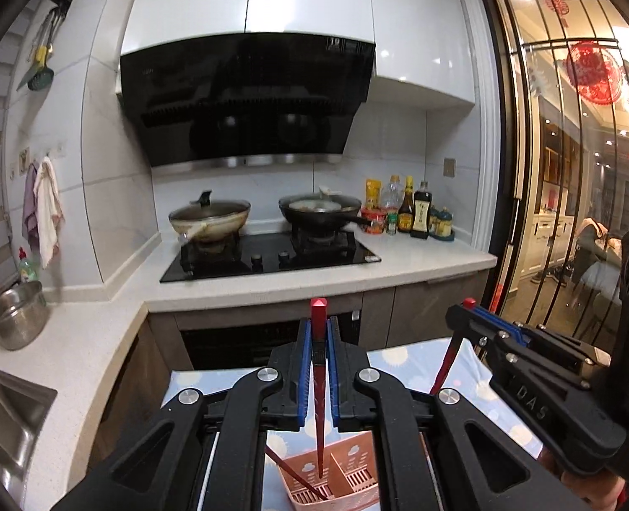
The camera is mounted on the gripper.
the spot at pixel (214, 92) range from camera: 0.689 meters
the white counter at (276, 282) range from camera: 0.748 meters
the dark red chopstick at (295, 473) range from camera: 0.194 meters
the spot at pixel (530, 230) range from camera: 1.731 meters
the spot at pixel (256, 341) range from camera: 0.770 meters
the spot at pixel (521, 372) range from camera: 0.078 meters
